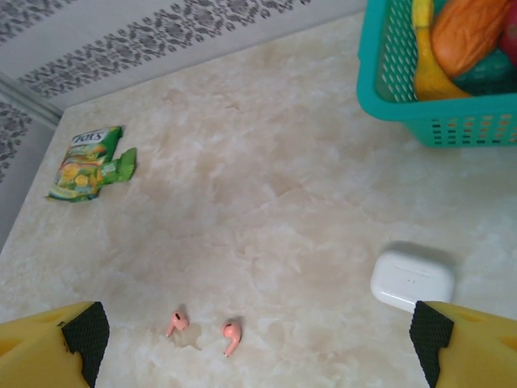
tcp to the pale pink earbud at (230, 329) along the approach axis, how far 6 in
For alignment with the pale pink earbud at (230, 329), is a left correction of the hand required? yep
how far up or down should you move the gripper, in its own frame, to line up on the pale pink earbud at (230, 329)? down: 7 in
